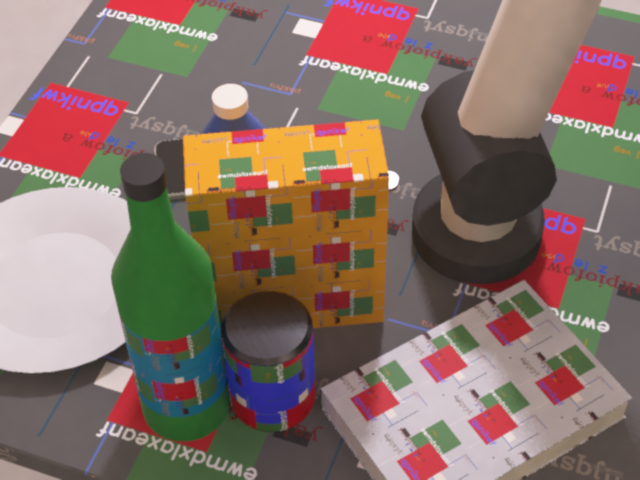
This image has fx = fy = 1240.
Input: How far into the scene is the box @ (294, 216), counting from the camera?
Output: Roughly 100.1 cm
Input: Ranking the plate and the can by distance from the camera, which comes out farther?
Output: The plate
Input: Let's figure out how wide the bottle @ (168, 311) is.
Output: Roughly 7.3 cm
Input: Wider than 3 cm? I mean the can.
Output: Yes
